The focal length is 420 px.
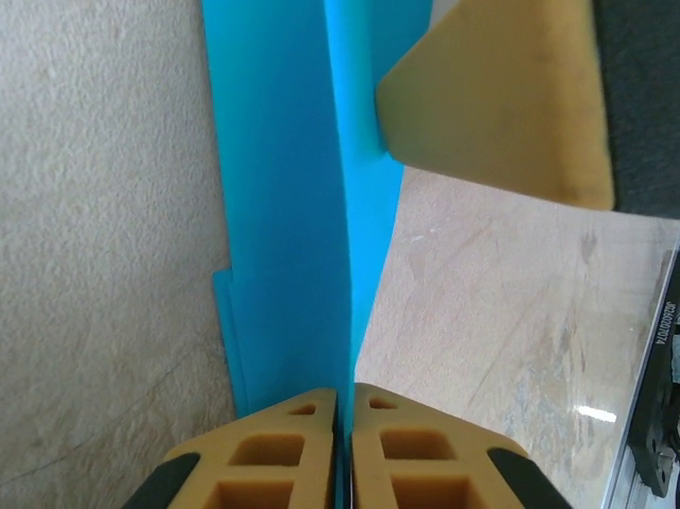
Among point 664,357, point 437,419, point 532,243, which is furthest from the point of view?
point 664,357

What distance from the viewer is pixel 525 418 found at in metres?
0.174

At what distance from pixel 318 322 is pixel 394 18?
0.242 feet

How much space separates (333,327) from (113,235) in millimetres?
46

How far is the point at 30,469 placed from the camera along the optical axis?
0.064m

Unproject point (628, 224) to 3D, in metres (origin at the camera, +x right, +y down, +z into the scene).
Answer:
(0.190, -0.020, 0.272)

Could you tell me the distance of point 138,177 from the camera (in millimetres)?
75

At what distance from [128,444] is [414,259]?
0.087 m

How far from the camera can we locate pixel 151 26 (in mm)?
77

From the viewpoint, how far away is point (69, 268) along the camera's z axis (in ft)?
0.223

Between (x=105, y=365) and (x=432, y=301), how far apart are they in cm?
9.3

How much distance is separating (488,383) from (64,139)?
0.150m

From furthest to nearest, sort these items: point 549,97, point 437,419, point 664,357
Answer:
1. point 664,357
2. point 437,419
3. point 549,97

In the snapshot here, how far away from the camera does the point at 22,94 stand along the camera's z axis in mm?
64

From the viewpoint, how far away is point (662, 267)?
332mm

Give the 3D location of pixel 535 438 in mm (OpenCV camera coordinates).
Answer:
(85, 80, 180)

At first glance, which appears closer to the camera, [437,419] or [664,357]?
[437,419]

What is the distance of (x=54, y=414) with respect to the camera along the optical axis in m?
0.067

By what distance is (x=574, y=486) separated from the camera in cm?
20.8

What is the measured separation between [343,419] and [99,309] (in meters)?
0.049

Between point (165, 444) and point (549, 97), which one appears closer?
point (549, 97)

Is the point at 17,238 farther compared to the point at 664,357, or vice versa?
the point at 664,357

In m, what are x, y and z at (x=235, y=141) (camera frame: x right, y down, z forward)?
(-0.021, -0.023, 0.082)
